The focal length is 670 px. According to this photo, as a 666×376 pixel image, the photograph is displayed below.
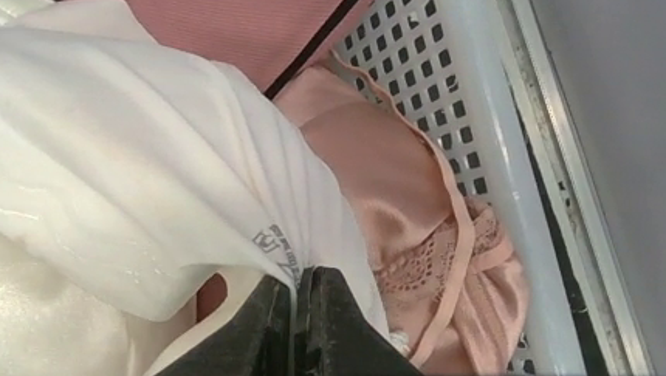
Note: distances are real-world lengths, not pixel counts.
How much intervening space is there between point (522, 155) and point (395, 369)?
17.9 cm

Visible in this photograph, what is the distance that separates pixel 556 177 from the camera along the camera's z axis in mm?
392

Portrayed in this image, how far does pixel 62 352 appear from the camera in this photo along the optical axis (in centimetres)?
20.0

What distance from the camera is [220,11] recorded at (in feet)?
0.911

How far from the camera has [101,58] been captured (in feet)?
0.541

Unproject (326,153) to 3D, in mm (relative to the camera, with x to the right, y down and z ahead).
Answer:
(-3, -13, 257)

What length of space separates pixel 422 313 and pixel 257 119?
111 mm

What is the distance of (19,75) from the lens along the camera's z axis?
0.158 metres

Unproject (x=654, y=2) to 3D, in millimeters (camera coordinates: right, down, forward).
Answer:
(152, -88, 317)

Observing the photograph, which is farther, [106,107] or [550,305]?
[550,305]

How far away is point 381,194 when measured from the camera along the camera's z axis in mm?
250

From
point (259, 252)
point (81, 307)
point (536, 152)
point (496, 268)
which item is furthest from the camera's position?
point (536, 152)

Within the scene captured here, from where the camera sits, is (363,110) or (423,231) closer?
(423,231)

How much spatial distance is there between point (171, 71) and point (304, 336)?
0.090 m

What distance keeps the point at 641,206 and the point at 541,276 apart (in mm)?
155

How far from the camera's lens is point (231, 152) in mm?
158

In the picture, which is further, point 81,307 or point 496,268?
point 496,268

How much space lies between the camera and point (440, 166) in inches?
10.21

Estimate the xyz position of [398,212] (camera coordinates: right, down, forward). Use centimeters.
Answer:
(2.4, 0.9, 24.8)

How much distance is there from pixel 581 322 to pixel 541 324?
146 millimetres

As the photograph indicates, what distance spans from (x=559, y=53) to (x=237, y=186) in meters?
0.301

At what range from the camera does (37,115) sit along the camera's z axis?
156mm

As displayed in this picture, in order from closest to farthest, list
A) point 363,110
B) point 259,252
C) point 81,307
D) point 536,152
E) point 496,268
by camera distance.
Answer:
1. point 259,252
2. point 81,307
3. point 496,268
4. point 363,110
5. point 536,152
